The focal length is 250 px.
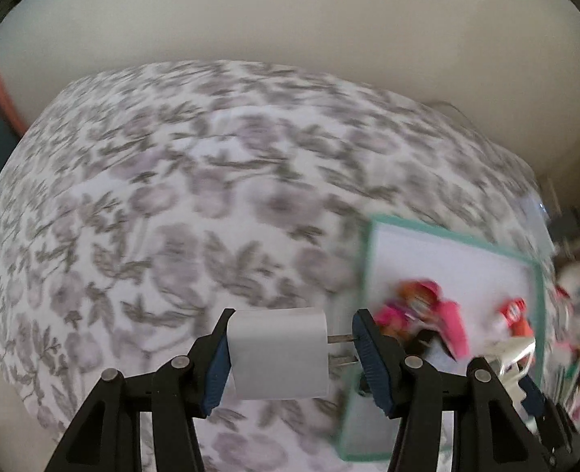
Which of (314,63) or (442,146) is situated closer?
(442,146)

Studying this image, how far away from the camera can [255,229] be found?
24.8 centimetres

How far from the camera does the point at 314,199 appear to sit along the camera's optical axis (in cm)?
25.0

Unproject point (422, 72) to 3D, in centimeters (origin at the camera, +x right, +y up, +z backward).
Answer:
(23.5, 29.8, -32.9)

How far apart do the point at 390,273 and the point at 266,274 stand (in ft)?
0.401

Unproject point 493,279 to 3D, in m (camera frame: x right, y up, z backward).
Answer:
(0.256, -0.051, -0.234)

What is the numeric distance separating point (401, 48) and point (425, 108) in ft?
0.389

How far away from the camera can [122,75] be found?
0.389 metres

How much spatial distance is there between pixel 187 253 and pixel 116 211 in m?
0.121

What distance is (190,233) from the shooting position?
0.801ft

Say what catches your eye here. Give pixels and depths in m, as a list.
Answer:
- tray (449, 236): 0.231 m
- floral blanket (173, 214): 0.252 m
- white plug charger (278, 355): 0.095 m

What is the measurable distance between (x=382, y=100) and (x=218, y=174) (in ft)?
0.943

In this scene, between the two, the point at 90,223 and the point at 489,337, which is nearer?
the point at 489,337

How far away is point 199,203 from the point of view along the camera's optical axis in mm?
257

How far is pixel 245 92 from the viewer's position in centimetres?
33.8

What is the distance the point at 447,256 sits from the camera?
0.796 ft

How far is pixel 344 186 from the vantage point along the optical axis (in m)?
0.274
